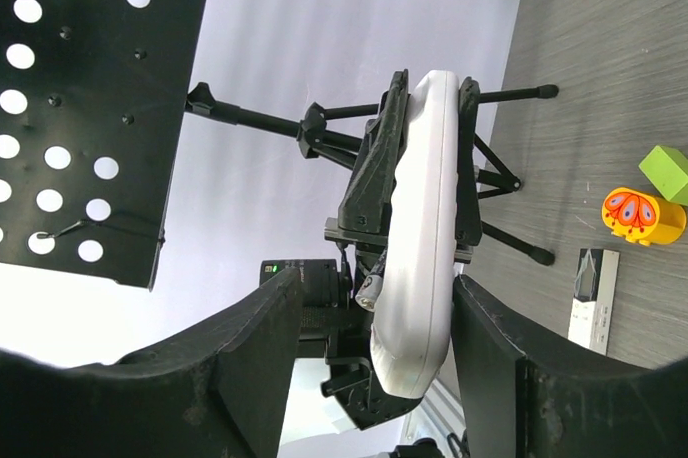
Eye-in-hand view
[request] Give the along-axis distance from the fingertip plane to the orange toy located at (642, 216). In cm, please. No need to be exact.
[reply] 16 centimeters
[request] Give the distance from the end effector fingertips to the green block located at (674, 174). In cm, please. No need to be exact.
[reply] 32 centimeters
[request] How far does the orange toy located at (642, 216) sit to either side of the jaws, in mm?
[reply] right: 224 millimeters
